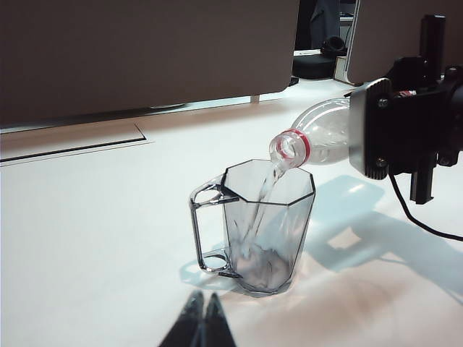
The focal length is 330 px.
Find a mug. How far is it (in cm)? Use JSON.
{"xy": [268, 209], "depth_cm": 25.4}
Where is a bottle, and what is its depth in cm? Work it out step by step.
Location: (315, 140)
Edges: (306, 109), (315, 163)
Span in the image = sqrt((315 - 306)**2 + (163 - 109)**2) = 55 px
True span ~ 5.0 cm
Depth = focal length * true span / span in the image = 330 * 5.0 / 55 = 30.0 cm
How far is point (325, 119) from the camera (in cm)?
29.2
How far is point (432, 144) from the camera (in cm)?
27.6
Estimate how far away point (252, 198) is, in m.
0.319
